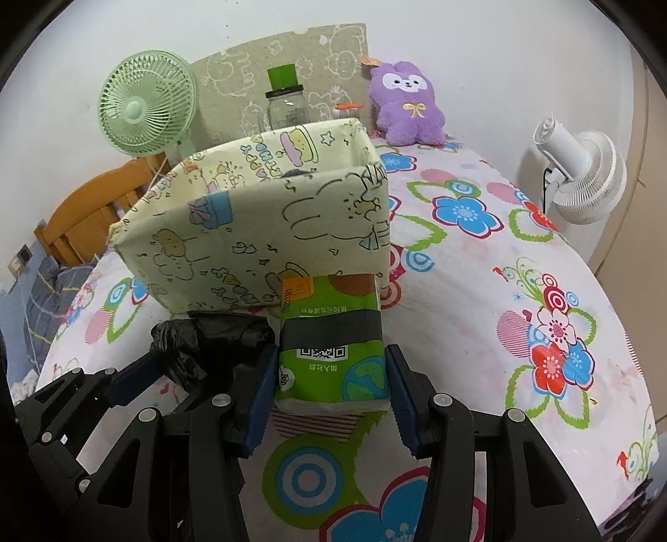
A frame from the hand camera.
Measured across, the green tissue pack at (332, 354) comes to 46 millimetres.
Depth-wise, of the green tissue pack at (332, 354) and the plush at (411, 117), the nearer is the green tissue pack.
